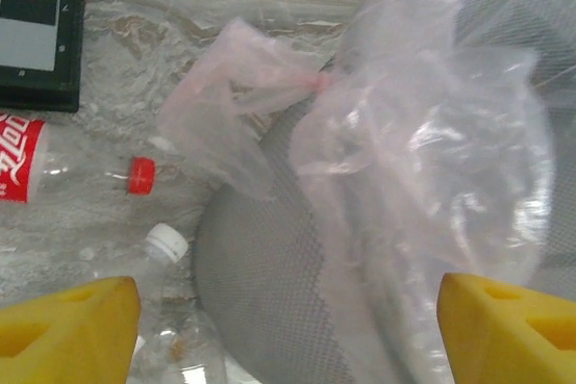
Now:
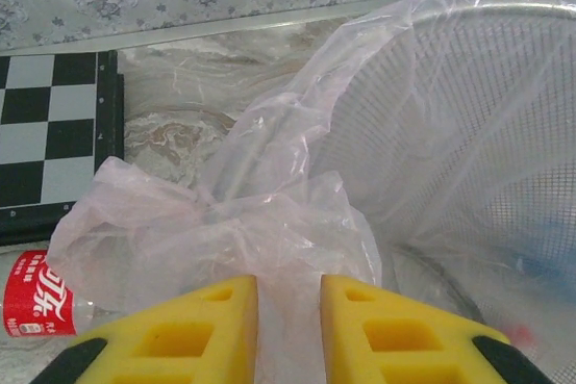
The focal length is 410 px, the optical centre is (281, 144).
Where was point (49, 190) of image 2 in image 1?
[2, 52]
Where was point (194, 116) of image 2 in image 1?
[160, 14]
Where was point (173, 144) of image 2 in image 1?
[136, 37]
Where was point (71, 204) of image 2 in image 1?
[28, 71]
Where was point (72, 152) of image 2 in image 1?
[31, 17]
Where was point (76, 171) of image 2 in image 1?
[35, 38]
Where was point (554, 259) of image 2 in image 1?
hidden
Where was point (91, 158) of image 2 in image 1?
[53, 28]
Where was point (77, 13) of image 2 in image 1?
out of view
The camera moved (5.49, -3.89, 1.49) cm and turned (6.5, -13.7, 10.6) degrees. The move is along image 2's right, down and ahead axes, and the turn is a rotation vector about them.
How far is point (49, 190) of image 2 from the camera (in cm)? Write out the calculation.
Same point in image 1: (2, 52)
Lens distortion: small
Without the rotation = (2, 52) rotated by (-6.5, 13.7, -10.6) degrees = (123, 145)
Parallax in x = 123 - 49 = 74 px
Pixels from centre = 123 - 281 = -158 px
Depth = (focal length * move right - pixels from centre * move ahead) / parallax = (410 * 5.49 - (-158) * 1.49) / 74 = (2250.9 - (-235.42)) / 74 = 2486.32 / 74 = 33.6 cm
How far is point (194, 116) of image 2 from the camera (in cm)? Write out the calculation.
Same point in image 1: (160, 14)
Lens distortion: small
Without the rotation = (160, 14) rotated by (-6.5, 13.7, -10.6) degrees = (247, 82)
Parallax in x = 247 - 194 = 53 px
Pixels from centre = 247 - 281 = -34 px
Depth = (focal length * move right - pixels from centre * move ahead) / parallax = (410 * 5.49 - (-34) * 1.49) / 53 = (2250.9 - (-50.66)) / 53 = 2301.56 / 53 = 43.4 cm
